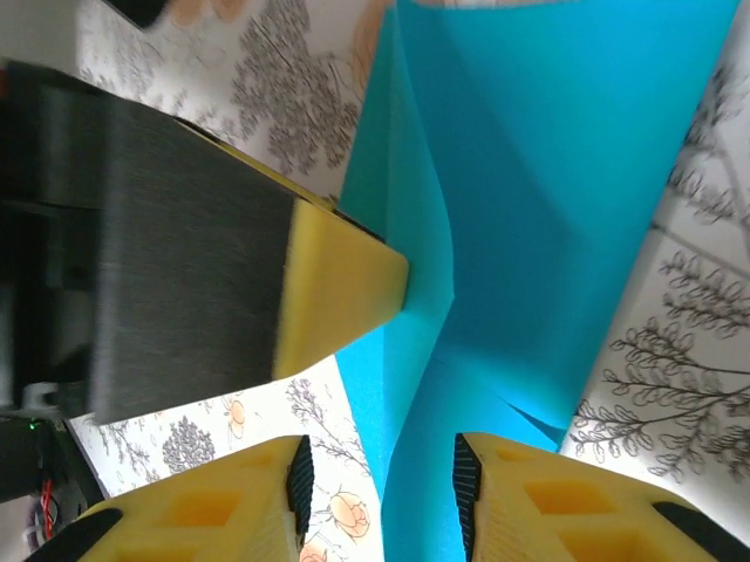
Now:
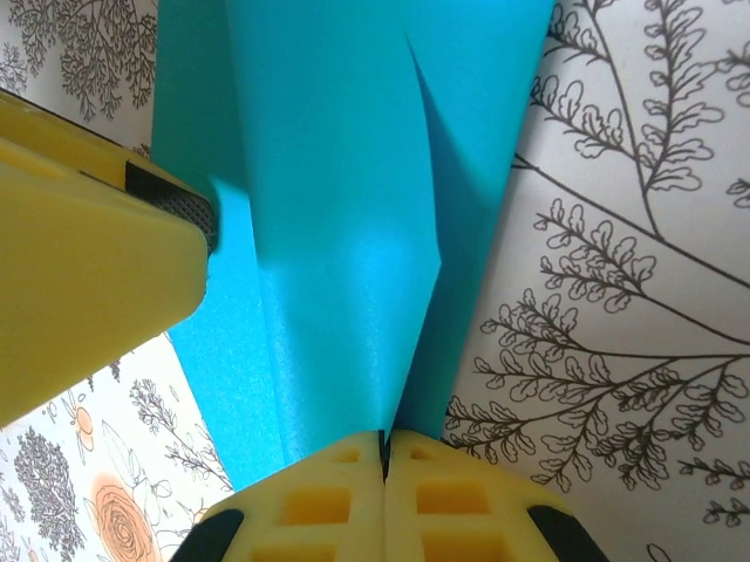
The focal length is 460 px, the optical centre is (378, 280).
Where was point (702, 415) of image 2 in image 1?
out of view
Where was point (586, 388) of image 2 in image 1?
[700, 396]
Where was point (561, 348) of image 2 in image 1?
[679, 364]
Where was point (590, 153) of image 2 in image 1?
[707, 220]
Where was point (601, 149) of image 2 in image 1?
[716, 217]
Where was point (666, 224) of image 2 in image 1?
out of view
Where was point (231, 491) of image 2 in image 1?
[370, 477]
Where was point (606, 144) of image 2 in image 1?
[720, 214]
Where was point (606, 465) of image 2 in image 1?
[716, 461]
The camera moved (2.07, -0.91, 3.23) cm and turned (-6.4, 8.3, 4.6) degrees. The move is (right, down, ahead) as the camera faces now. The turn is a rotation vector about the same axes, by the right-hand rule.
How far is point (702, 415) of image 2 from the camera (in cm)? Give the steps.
Same point in image 1: out of view, so can't triangulate
Estimated depth ≈ 6.6 cm
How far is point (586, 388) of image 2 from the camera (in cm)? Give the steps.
Same point in image 1: (700, 396)
Lens distortion: small
With the camera's turn undone = (700, 396) rotated by (6.4, -8.3, -4.6) degrees = (610, 314)
Disparity in y = 314 - 388 = -74 px
Pixels from centre = 314 - 280 = 34 px
Depth = (focal length * move down - pixels from centre * move ahead) / disparity = (460 * (-0.91) - 34 * 3.23) / (-74) = (-418.6 - 109.82) / (-74) = -528.42 / (-74) = 7.1 cm
